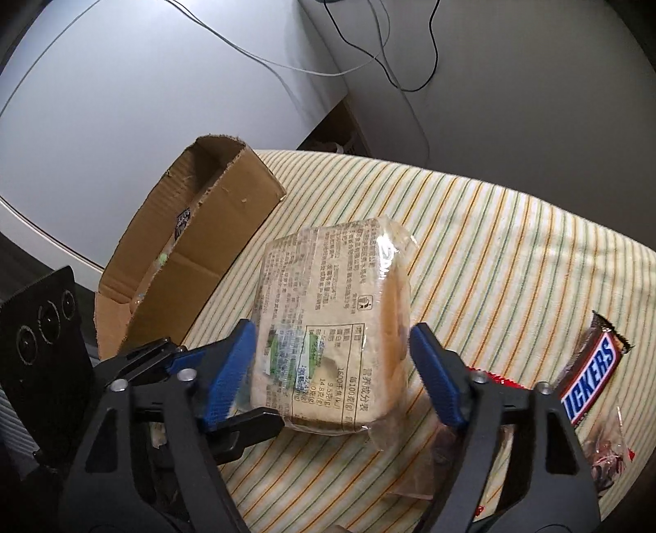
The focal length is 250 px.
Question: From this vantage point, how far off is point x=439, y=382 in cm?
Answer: 7 centimeters

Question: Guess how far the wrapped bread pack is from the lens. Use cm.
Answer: 11 centimeters

